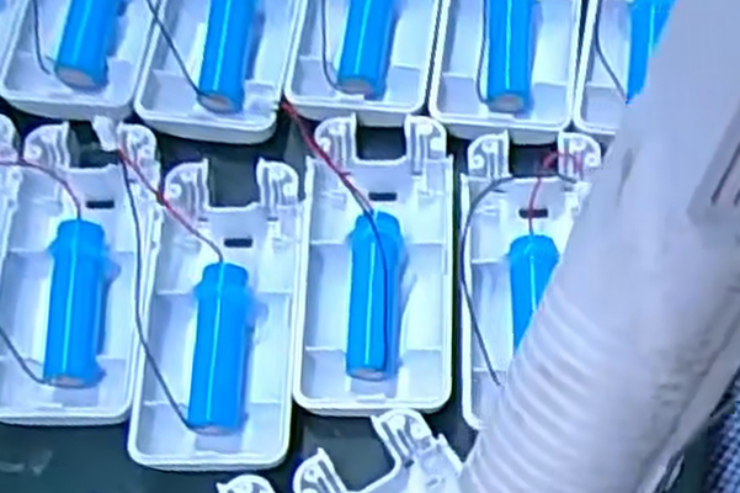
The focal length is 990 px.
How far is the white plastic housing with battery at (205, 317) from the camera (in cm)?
29.0
